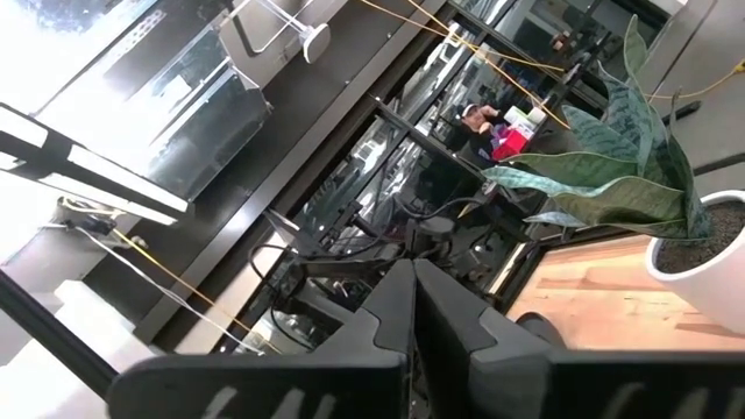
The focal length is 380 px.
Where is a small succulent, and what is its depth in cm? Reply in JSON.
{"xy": [617, 184], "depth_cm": 26.3}
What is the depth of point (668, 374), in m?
0.035
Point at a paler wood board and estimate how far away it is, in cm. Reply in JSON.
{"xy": [611, 310], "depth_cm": 48.6}
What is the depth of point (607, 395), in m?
0.036
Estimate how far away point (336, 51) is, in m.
4.312
